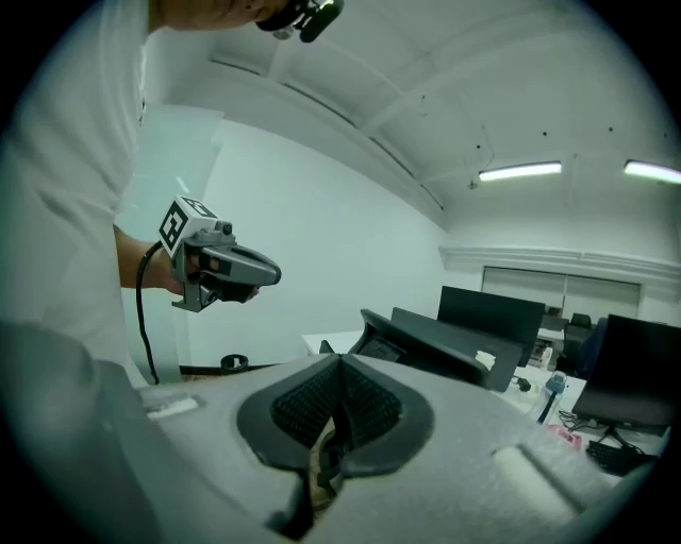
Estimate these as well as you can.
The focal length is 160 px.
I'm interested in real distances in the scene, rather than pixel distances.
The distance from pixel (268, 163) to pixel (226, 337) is 1.91 metres.
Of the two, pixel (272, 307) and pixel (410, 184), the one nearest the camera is pixel (272, 307).
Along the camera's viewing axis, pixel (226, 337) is 1.36 metres out.
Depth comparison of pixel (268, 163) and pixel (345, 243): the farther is pixel (345, 243).
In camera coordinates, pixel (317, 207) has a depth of 1.84 metres.
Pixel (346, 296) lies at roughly 2.13 metres from the camera.
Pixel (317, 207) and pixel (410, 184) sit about 2.33 metres from each other.
